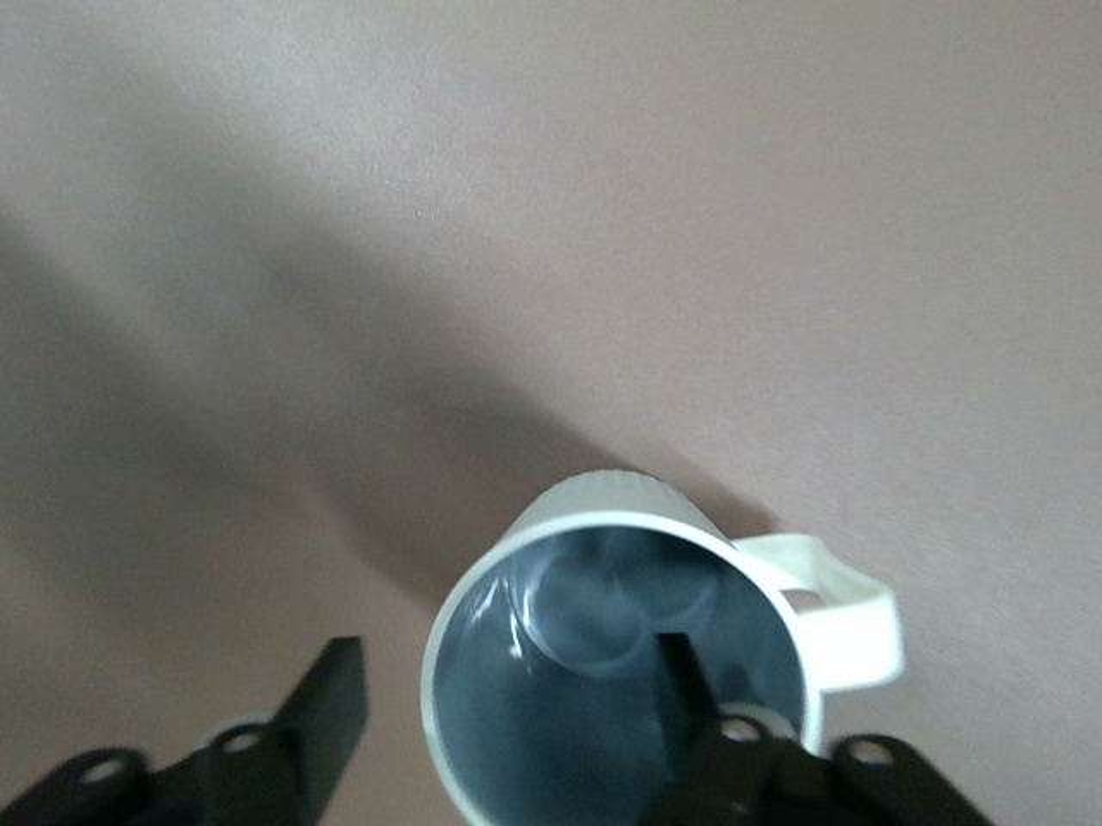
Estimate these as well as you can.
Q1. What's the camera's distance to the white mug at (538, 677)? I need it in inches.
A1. about 7.8 inches

